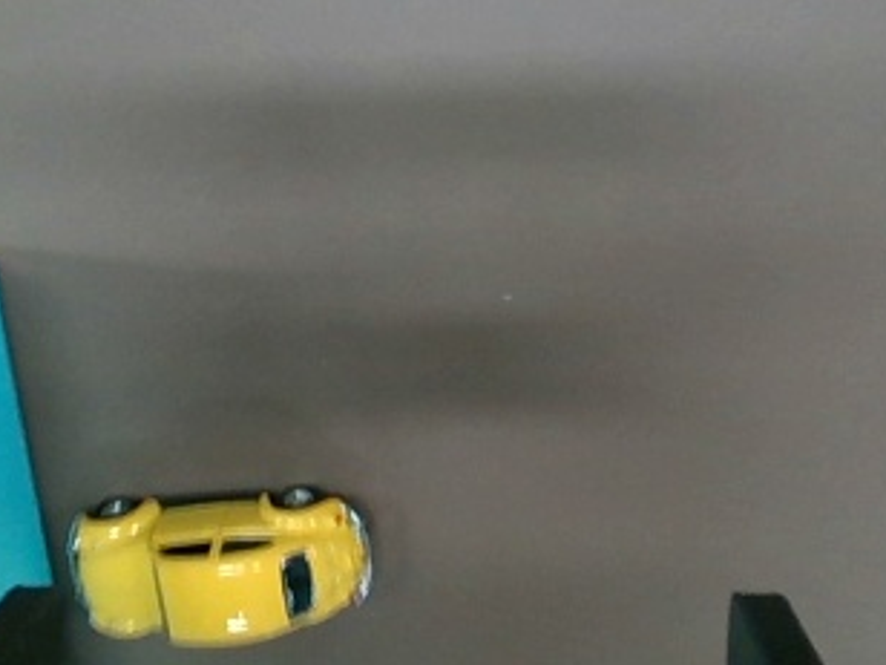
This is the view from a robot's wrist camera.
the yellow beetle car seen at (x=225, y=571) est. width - 0.051 m
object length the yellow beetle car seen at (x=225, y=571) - 0.108 m
